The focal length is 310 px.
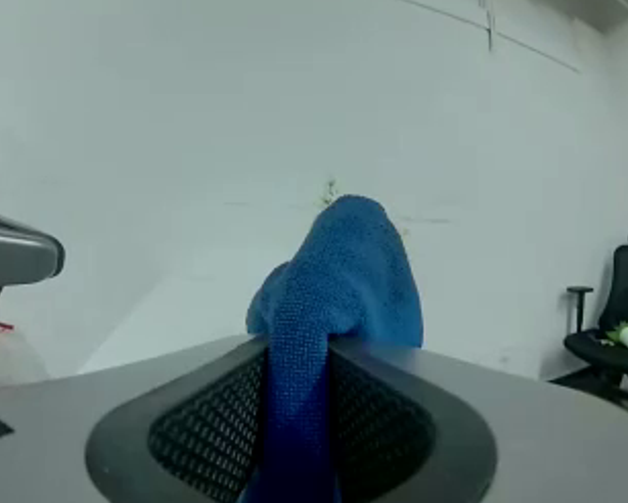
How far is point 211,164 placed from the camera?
42.40 inches

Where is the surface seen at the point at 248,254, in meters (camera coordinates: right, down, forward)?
(-0.246, 0.015, 1.168)

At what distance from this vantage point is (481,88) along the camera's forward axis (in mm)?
1277

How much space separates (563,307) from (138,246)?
2.25 m

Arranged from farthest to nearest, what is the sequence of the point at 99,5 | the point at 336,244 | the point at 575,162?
the point at 575,162
the point at 99,5
the point at 336,244

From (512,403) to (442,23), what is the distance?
1.69 m

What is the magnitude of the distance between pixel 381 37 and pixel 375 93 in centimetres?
27.4

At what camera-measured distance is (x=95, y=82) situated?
91.5cm

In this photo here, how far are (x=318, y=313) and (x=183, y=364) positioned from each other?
0.04 m

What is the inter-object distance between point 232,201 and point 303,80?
557mm

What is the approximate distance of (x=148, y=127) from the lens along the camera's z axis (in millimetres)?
998

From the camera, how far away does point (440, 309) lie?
1410 millimetres

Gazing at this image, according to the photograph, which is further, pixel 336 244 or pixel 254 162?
pixel 254 162

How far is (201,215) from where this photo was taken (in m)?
1.10

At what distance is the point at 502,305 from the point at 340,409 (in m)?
1.71

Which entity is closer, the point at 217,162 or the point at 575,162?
the point at 217,162

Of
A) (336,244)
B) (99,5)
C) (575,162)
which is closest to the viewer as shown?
(336,244)

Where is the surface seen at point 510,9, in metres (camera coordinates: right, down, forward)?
(1.163, -1.323, 1.246)

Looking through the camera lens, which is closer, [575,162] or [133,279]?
[133,279]

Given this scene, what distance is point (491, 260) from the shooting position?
1.43 m

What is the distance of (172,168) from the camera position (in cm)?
104.8

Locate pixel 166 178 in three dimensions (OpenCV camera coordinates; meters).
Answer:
(-0.544, -0.250, 1.050)

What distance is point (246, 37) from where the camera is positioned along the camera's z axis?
1.01 m
